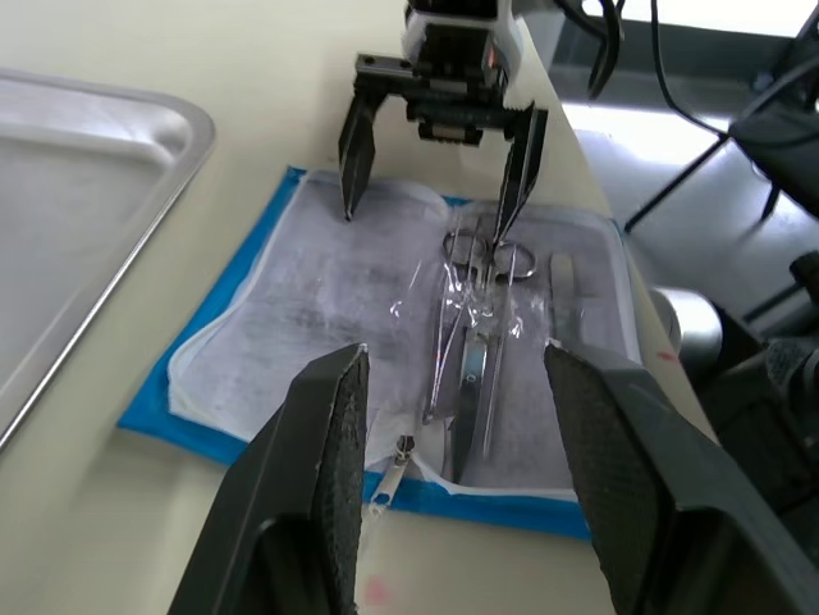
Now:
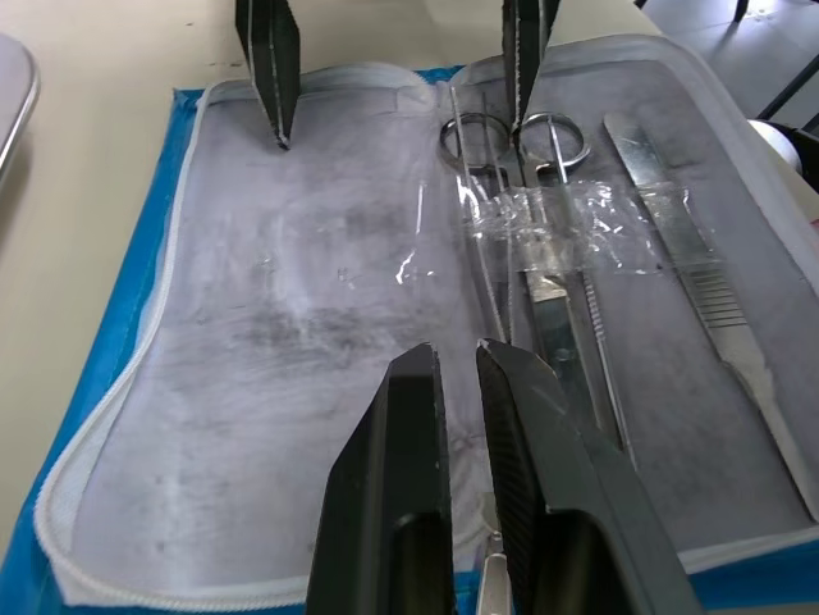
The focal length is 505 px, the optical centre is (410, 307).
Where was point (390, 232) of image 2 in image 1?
[394, 285]
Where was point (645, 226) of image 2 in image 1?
[548, 322]
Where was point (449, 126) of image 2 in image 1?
[452, 234]
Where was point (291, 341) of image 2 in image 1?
[318, 328]
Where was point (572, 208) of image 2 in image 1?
[508, 301]
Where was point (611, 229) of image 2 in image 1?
[526, 319]
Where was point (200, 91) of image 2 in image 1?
[304, 171]
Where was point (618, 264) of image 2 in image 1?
[523, 339]
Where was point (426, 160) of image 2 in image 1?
[431, 250]
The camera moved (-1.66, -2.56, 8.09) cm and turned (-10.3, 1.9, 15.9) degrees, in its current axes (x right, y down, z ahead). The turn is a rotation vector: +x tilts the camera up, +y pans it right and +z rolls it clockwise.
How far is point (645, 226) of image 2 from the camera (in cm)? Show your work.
Match in image 1: (548, 322)
Lens distortion: small
Corrected for the turn = (548, 322) rotated by (10.3, -1.9, -15.9) degrees = (519, 195)
Disparity in x = 519 - 645 = -126 px
Pixels from centre = 519 - 410 = 109 px
Depth = (focal length × move right - pixels from centre × move ahead) / disparity = (505 × (-1.66) - 109 × 8.09) / (-126) = (-838.3 - 881.81) / (-126) = -1720.11 / (-126) = 13.7 cm
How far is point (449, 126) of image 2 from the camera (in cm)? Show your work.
Match in image 1: (452, 234)
Lens distortion: small
Corrected for the turn = (452, 234) rotated by (10.3, -1.9, -15.9) degrees = (401, 132)
Disparity in x = 401 - 449 = -48 px
Pixels from centre = 401 - 410 = -9 px
Depth = (focal length × move right - pixels from centre × move ahead) / disparity = (505 × (-1.66) - (-9) × 8.09) / (-48) = (-838.3 - (-72.81)) / (-48) = -765.49 / (-48) = 15.9 cm
